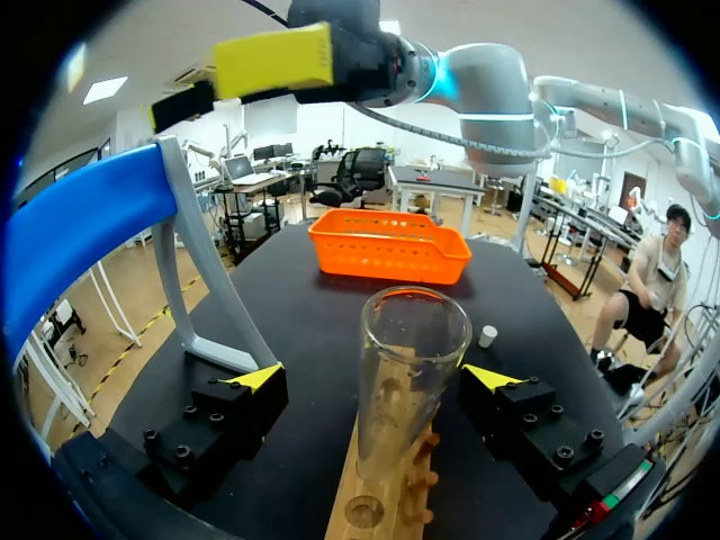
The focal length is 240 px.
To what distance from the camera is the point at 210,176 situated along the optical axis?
2.71 m

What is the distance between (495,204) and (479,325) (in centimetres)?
447.0

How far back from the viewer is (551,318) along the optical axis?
0.35 metres

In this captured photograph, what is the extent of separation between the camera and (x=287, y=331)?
0.32m

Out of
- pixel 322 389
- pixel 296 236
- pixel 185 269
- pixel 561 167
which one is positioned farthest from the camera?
pixel 561 167

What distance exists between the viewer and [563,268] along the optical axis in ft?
7.37

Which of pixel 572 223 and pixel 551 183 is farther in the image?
pixel 551 183

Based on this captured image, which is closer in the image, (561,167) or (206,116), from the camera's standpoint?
(206,116)

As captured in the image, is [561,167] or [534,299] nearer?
[534,299]

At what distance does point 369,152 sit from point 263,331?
321.6cm

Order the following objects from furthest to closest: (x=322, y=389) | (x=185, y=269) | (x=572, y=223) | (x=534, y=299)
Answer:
1. (x=572, y=223)
2. (x=185, y=269)
3. (x=534, y=299)
4. (x=322, y=389)

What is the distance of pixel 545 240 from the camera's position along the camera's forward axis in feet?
9.93

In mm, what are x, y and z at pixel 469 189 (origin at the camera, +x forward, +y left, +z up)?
(1555, -719, 673)

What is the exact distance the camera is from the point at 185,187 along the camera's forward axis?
140 mm

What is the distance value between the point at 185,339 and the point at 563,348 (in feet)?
1.90

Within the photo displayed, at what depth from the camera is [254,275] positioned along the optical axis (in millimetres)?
443

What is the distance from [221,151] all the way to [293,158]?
2.46 metres

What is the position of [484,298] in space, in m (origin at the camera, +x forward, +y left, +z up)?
(0.403, -0.206, -0.032)

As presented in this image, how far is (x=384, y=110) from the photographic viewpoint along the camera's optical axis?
4.07 metres

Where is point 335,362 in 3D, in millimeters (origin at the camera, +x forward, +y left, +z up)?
(280, 44, -100)

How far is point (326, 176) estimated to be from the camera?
3.59 meters

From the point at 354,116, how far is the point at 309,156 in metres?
1.38

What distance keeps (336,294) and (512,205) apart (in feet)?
16.42
